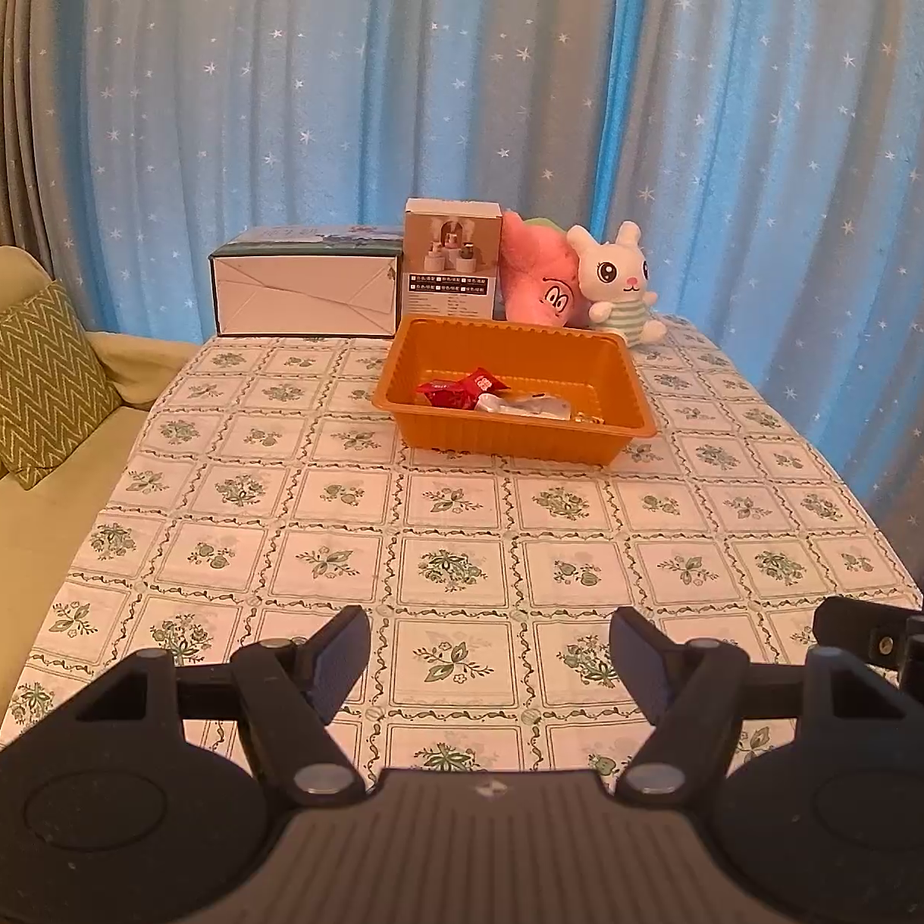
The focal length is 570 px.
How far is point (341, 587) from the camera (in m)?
0.424
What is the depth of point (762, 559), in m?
0.487
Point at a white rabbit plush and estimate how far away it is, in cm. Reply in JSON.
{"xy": [612, 271], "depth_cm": 74.8}
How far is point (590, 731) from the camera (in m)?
0.343
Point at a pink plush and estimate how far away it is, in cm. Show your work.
Pixel: (540, 289)
Endpoints: (499, 268), (577, 268)
Size in the image = 577 - 499 = 78 px
True size ≈ 11.4 cm
Depth = focal length × true size / size in the image = 570 × 11.4 / 78 = 83.3 cm
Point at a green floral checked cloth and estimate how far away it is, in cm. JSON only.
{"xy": [267, 504], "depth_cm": 49.0}
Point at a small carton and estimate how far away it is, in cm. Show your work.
Pixel: (452, 241)
Endpoints: (403, 255), (498, 261)
Size in the image = √((498 - 403)² + (261 - 255)²) = 95 px
True size ≈ 13.2 cm
Depth = focal length × true size / size in the image = 570 × 13.2 / 95 = 79.2 cm
